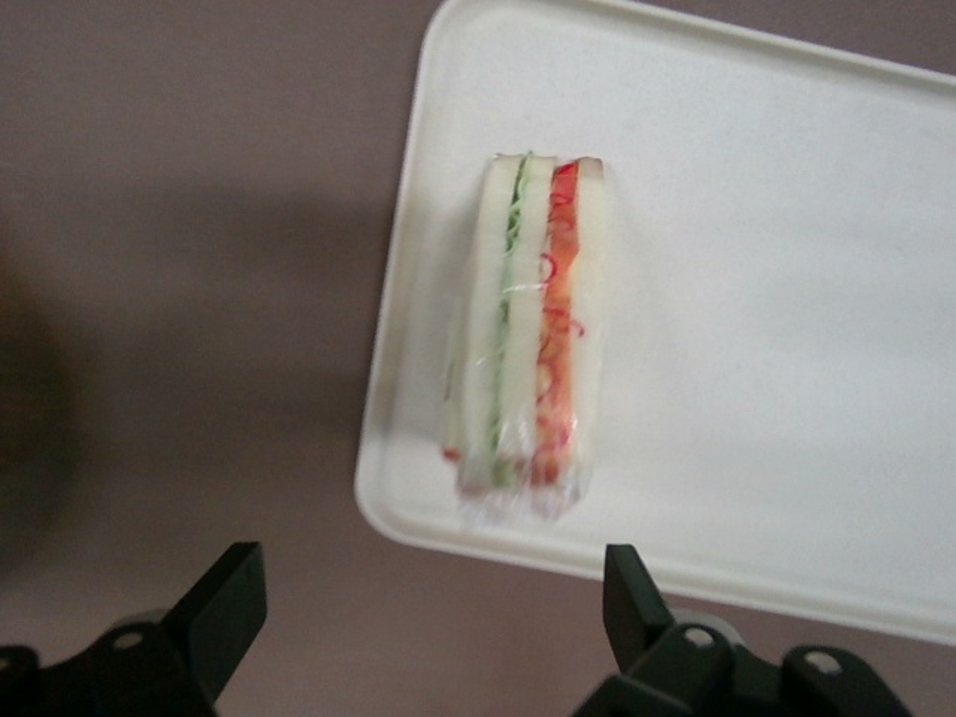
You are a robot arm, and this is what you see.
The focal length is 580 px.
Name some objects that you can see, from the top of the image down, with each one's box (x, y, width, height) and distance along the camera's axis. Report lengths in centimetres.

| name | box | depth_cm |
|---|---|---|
| white tray | [356, 0, 600, 642] | 29.3 |
| wrapped sandwich | [442, 154, 164, 364] | 20.0 |

